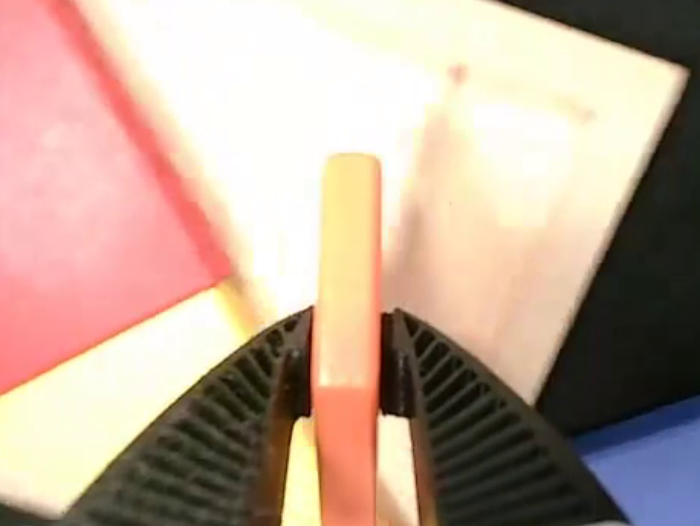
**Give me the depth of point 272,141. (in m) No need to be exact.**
Somewhere near 0.13m.

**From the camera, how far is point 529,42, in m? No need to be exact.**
Its depth is about 0.11m.

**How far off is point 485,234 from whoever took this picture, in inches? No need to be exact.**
The depth is 5in.

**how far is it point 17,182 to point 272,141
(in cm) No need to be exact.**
My estimate is 5cm.

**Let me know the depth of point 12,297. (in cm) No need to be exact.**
14cm.

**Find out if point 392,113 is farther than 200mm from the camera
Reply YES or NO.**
NO

